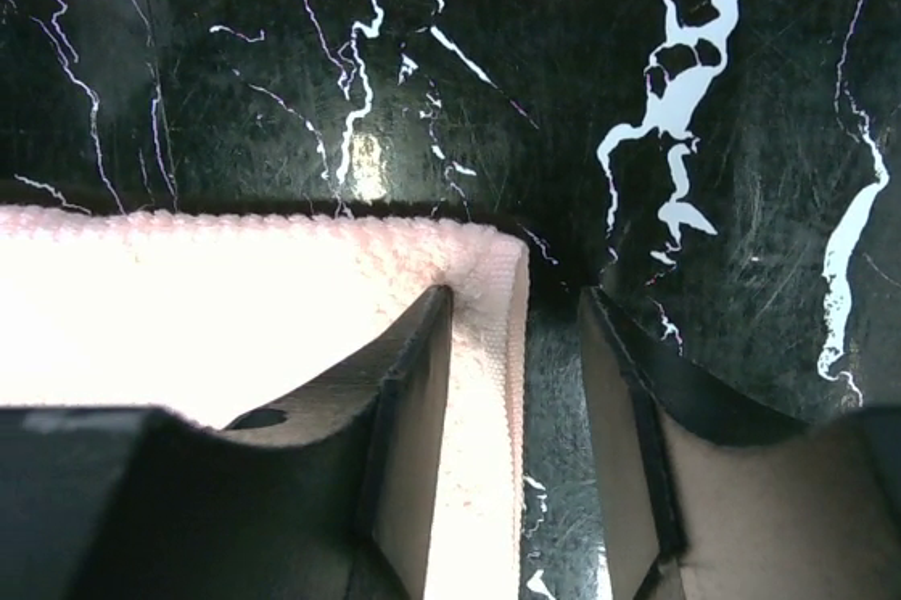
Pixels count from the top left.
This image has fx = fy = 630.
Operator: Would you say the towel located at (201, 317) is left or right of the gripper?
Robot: Aligning the TCP with the towel requires a shift to the left.
